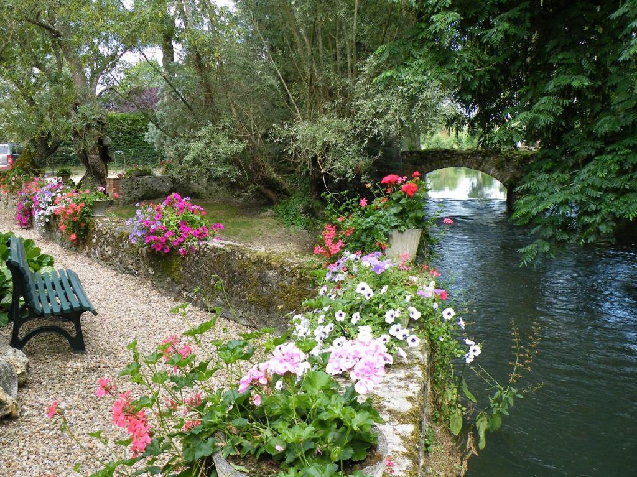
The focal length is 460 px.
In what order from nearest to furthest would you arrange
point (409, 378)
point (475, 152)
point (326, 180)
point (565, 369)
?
point (409, 378)
point (565, 369)
point (326, 180)
point (475, 152)

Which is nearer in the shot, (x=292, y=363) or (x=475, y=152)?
(x=292, y=363)

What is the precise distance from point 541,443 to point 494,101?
6.53 metres

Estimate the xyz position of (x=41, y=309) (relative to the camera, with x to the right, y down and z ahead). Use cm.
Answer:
(-234, 60, 387)

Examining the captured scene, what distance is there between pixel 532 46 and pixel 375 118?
10.2ft

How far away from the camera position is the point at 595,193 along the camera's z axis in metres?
6.31

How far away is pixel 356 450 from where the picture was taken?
5.18ft

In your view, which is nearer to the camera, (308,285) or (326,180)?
(308,285)

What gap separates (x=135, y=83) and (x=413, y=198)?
8.86 meters

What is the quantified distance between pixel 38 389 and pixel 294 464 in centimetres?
282

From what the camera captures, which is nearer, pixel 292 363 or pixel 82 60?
pixel 292 363

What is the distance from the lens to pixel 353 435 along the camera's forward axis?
1.60 meters

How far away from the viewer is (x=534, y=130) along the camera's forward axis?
7145mm

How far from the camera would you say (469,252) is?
12.1 m

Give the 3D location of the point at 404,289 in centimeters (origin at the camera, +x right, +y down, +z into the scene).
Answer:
(62, 37, 332)

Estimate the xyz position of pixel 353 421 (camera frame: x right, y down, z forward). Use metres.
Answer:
(0.11, 0.60, 1.52)

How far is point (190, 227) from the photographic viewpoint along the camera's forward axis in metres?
5.76

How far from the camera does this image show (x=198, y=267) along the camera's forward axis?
18.2 feet

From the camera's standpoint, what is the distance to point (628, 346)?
6.80 m

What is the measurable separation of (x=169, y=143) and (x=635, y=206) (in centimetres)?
1191

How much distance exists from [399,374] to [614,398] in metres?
4.28

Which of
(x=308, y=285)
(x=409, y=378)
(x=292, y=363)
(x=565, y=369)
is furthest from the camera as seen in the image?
(x=565, y=369)

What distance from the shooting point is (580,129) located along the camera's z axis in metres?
7.04
